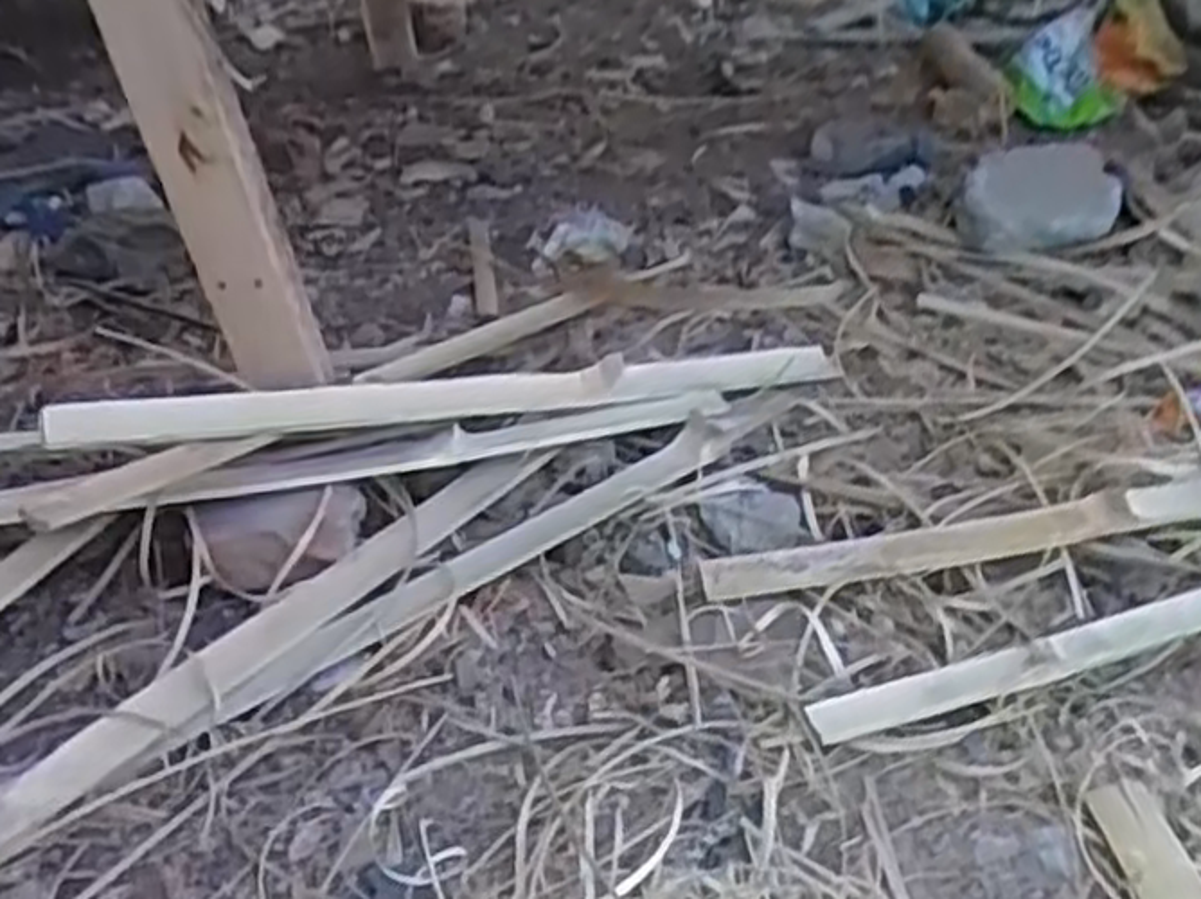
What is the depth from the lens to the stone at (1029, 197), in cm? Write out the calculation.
Edge pixels: (956, 206), (1122, 188)
Actual size across the line of sight ≈ 14.0 cm
Size in the image = sqrt((1122 - 956)^2 + (206 - 188)^2) = 167 px
Focal length ≈ 1240 px
Depth = focal length * actual size / size in the image = 1240 * 14.0 / 167 = 104.0 cm
